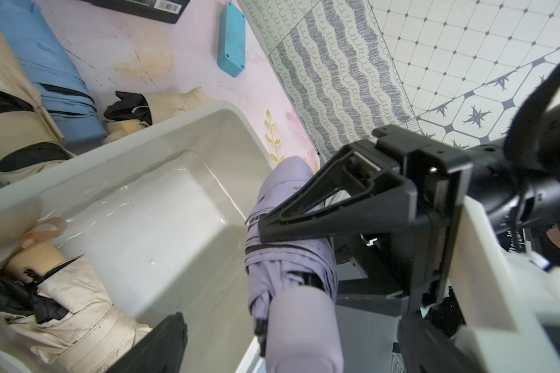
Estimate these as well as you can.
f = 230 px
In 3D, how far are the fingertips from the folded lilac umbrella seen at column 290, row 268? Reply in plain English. From the fingertips, the distance to the folded lilac umbrella seen at column 290, row 268 comes to 0.025 m.
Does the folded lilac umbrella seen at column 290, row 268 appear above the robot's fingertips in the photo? Yes.
